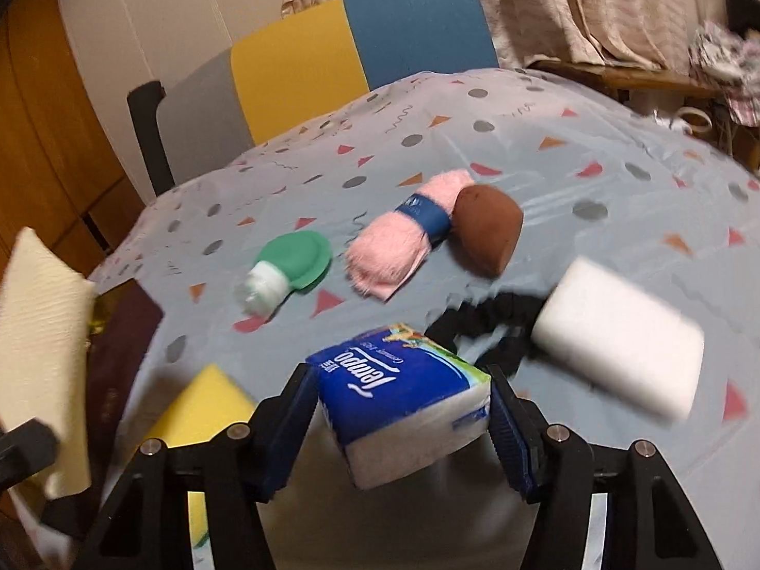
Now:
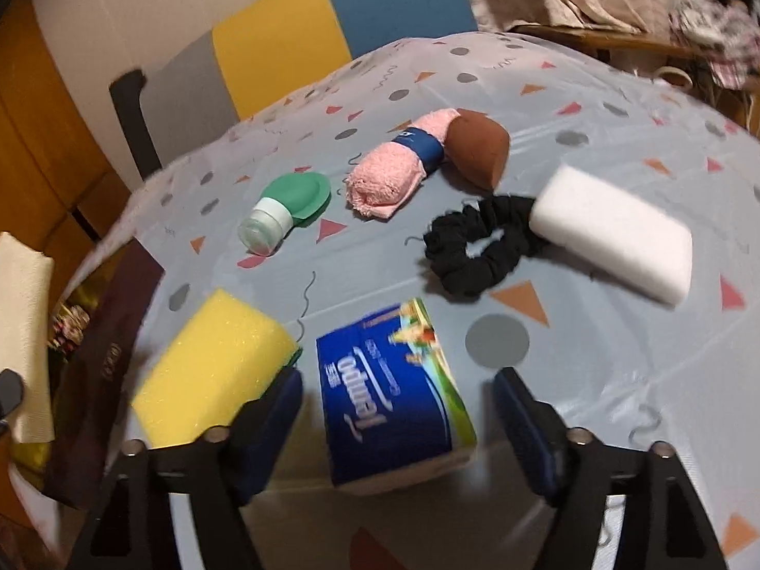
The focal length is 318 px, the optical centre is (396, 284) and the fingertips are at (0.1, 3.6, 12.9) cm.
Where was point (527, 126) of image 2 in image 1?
[543, 192]
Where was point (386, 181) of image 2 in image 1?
[387, 262]
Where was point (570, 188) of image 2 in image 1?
[581, 292]
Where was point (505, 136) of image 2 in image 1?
[518, 215]
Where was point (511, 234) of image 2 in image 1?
[512, 338]
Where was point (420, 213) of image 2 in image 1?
[421, 295]
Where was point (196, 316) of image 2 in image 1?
[188, 389]
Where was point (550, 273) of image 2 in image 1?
[549, 383]
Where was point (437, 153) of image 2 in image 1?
[444, 226]
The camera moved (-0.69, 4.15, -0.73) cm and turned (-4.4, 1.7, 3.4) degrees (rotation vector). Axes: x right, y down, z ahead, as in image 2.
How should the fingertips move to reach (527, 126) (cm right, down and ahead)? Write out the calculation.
Match in image 1: (543, 192)
Lens distortion: too large to triangulate
Depth by eye ~ 25.9 cm
Right of the camera ~ 12.5 cm
Down from the camera ~ -15.2 cm
From the fingertips = (right, down, depth) - fingertips = (12.5, -15.2, 25.9) - (0.1, 3.6, 12.9) = (12.4, -18.8, 13.0) cm
Between the fingers? no
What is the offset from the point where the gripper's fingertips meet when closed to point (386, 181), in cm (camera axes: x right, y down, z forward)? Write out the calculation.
Match in image 1: (387, 262)
Lens distortion: too large to triangulate
Depth by eye ~ 21.1 cm
Right of the camera ~ -0.7 cm
Down from the camera ~ -7.1 cm
From the fingertips = (right, down, depth) - fingertips = (-0.7, -7.1, 21.1) - (0.1, 3.6, 12.9) = (-0.8, -10.7, 8.2) cm
Between the fingers? no
